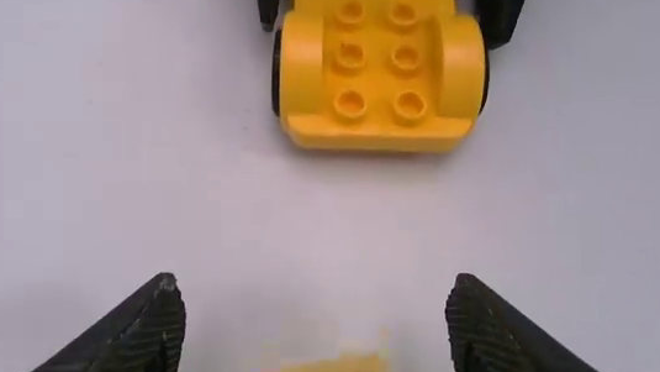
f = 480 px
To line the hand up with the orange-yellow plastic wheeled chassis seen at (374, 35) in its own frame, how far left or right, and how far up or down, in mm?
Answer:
Right: 18 mm, up: 35 mm
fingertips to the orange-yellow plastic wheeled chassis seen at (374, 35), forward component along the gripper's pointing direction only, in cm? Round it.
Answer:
Approximately 7 cm
